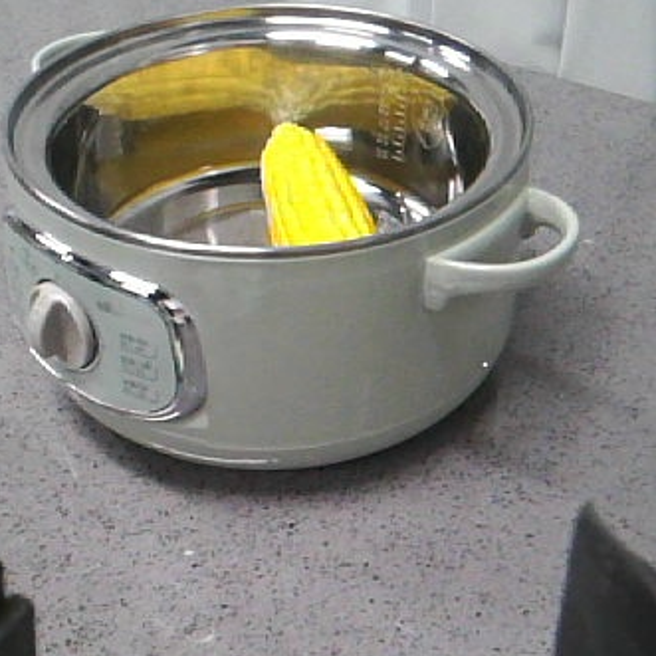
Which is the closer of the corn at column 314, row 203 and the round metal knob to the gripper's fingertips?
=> round metal knob
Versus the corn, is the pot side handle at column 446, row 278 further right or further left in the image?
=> right
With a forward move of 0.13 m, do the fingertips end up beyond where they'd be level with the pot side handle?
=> No
